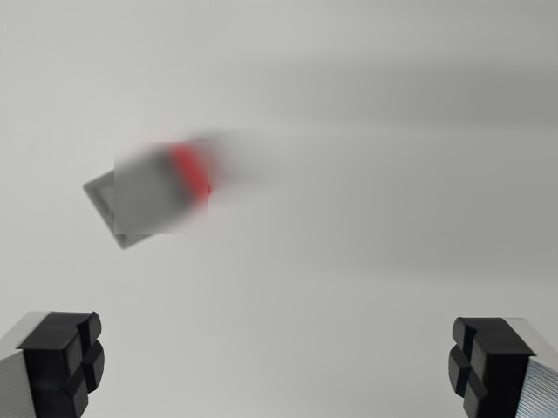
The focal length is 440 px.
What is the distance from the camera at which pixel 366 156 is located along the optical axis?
41.7cm

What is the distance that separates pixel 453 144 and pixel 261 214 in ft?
0.634

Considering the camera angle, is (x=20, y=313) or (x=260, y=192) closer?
(x=260, y=192)

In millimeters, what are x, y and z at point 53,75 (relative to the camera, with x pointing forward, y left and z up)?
(405, 212, 123)

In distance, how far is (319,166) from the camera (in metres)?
0.420

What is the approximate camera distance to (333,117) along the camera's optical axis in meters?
0.409

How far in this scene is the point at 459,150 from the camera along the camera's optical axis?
414 millimetres

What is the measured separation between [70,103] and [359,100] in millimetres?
267

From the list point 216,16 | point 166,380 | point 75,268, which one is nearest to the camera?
point 216,16

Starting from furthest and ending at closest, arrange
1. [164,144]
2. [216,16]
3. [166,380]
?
[166,380]
[164,144]
[216,16]

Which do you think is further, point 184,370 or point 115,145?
point 184,370

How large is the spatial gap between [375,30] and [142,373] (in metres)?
0.418

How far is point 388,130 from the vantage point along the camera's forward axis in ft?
1.349

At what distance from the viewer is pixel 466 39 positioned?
0.392 meters

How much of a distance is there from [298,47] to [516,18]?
0.627ft

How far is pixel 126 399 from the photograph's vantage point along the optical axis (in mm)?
488

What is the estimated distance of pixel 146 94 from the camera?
0.407 meters

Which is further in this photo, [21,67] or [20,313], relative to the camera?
[20,313]

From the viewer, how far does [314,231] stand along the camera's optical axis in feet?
1.430

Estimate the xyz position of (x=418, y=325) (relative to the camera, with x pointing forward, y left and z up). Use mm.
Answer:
(459, -137, -119)

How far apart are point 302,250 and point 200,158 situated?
0.441 ft

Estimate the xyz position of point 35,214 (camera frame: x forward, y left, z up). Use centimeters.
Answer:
(43.7, 24.6, -0.4)

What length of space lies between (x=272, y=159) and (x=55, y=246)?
23.5 cm
